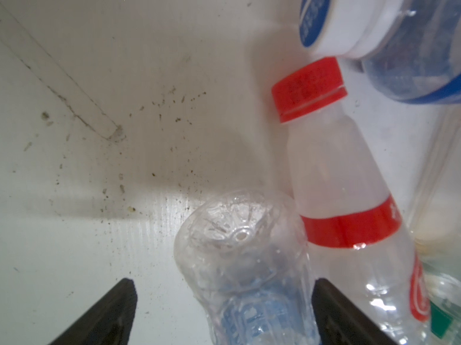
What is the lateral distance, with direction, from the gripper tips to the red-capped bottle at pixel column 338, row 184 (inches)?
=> right: 1.9 in
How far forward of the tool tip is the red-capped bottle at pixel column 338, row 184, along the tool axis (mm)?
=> 14 mm
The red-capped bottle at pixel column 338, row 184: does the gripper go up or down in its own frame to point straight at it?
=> up
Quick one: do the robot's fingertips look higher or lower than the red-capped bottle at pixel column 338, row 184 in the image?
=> lower
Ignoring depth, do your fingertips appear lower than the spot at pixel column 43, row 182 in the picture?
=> yes
